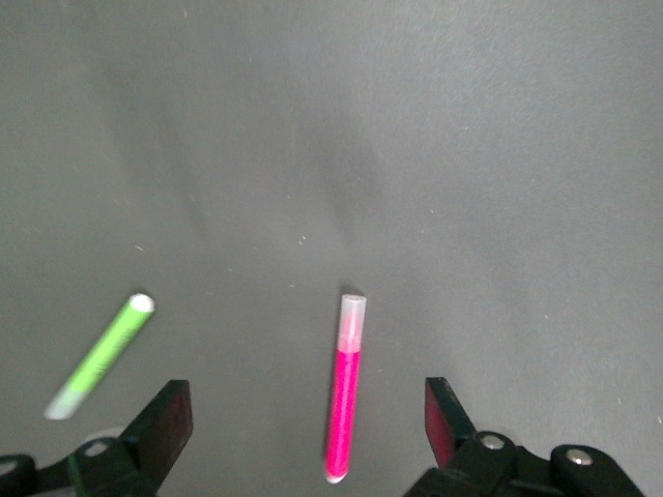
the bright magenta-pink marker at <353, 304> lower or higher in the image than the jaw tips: Higher
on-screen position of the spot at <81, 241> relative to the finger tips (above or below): Above
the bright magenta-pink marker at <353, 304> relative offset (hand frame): Right: 2.2cm; up: 2.1cm; forward: 9.5cm
